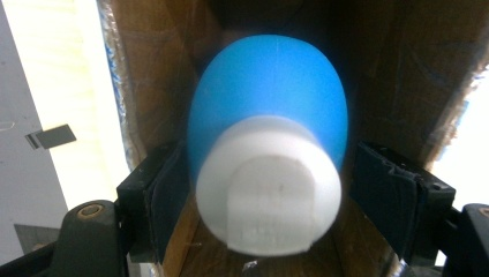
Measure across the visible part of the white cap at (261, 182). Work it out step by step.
Actual size ≈ 3.0 cm
Opposite edges: (219, 140), (317, 238)
Size in pixels = √((317 - 219)² + (238 - 140)²) = 139 px
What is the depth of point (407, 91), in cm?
9.2
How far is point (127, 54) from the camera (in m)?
0.075
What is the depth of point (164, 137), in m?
0.095
